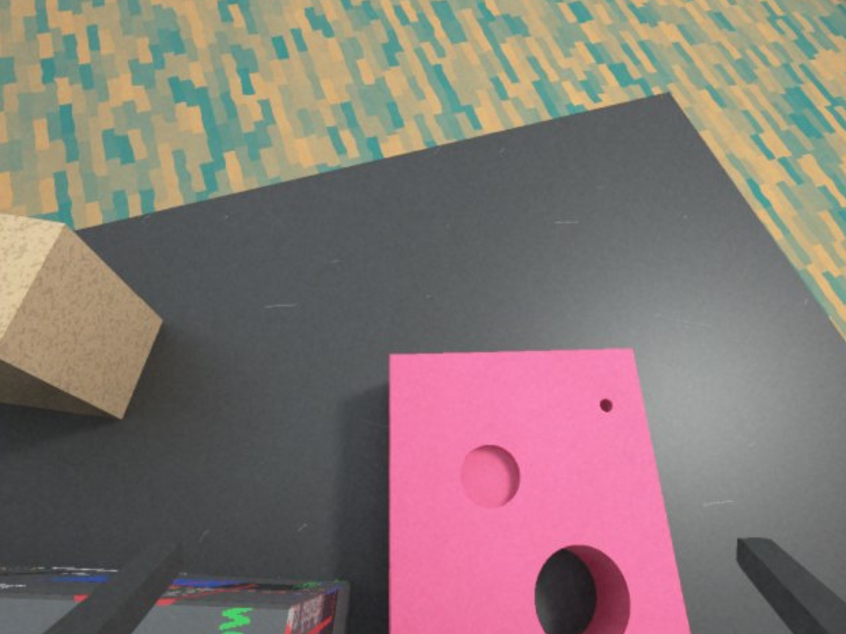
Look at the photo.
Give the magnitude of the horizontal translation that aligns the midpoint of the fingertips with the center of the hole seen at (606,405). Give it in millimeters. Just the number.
91

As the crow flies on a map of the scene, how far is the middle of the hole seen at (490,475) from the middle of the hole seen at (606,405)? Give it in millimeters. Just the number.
56

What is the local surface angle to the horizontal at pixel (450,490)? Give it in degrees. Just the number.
0

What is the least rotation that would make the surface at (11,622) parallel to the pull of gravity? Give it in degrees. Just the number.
90

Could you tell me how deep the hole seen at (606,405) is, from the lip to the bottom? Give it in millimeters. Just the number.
7

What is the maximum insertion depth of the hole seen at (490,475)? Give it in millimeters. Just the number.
6

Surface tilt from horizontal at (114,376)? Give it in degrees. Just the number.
90

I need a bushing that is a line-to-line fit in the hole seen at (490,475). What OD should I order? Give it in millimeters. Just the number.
23

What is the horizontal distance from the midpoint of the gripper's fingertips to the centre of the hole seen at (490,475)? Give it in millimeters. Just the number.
36

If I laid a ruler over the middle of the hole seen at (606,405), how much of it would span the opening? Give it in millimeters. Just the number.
6

